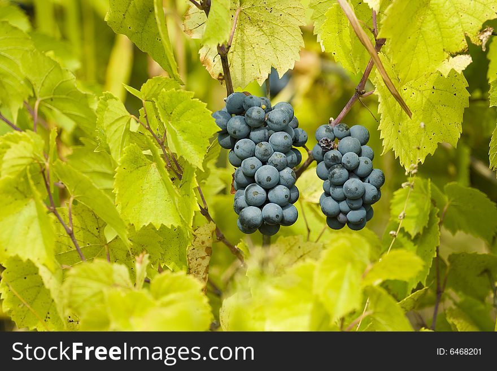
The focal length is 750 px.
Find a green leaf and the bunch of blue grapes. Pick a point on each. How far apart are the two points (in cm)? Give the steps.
Green leaf: at (426, 113), depth ≈ 56.9 cm
Bunch of blue grapes: at (262, 160), depth ≈ 52.8 cm
Gap in the image plane ≈ 13.0 cm
Depth gap = 56.9 - 52.8 = 4.1 cm
Distance = √(gap in the image plane² + depth gap²) = √(13.0² + 4.1²) = 13.6 cm
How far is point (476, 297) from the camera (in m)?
0.692
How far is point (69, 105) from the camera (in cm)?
63.1
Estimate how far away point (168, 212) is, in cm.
53.1
